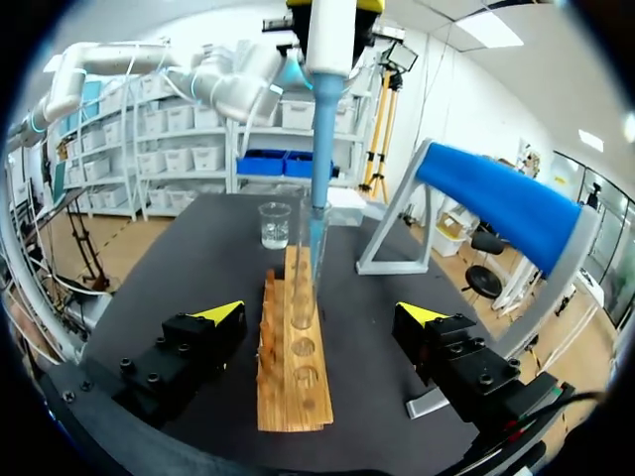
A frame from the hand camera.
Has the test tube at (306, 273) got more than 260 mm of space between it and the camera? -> no
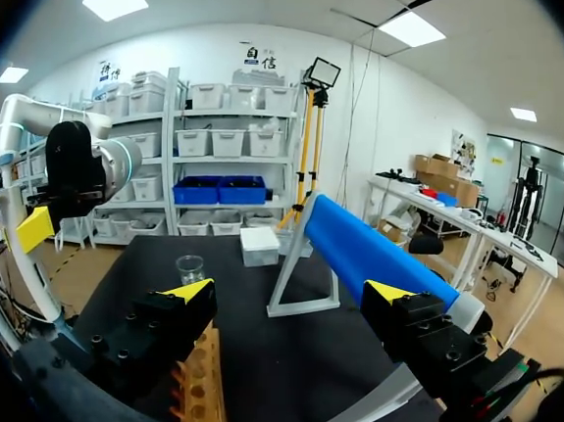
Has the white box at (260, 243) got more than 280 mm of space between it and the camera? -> yes
